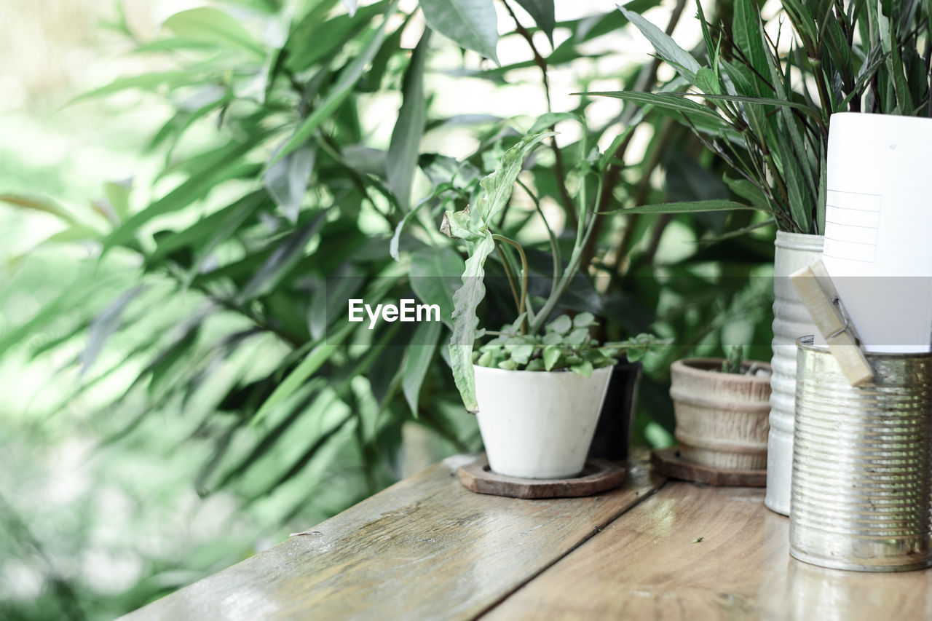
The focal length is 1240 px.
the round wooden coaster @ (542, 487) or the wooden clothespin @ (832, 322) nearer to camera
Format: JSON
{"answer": "wooden clothespin"}

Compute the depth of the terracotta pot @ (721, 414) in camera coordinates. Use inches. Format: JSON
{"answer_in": 32.7}

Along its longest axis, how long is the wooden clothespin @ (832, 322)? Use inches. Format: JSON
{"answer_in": 2.8}

